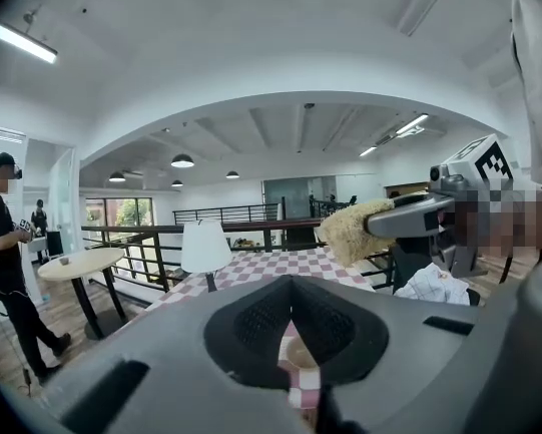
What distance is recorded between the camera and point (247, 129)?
14.856 feet

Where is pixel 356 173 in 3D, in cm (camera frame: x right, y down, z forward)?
(381.0, -190.0, 594.2)

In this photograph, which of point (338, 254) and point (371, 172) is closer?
point (338, 254)

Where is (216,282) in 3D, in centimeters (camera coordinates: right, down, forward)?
(-30.5, 36.7, 81.3)

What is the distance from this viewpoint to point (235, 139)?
514.8 cm

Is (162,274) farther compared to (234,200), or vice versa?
(234,200)

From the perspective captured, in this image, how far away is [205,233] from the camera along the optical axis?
1.838 feet

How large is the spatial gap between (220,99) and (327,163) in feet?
19.03

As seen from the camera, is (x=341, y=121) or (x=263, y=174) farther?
(x=263, y=174)

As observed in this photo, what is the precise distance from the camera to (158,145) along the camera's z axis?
14.378 feet

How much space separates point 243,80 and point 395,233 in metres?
1.69

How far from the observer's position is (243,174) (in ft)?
21.16

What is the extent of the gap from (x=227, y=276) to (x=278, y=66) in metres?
1.82

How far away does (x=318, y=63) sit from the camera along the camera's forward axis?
985 millimetres

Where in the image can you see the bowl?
(298, 353)

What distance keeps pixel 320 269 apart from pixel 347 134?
18.672 feet

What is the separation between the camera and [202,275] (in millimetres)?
901

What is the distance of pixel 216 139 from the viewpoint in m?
4.68
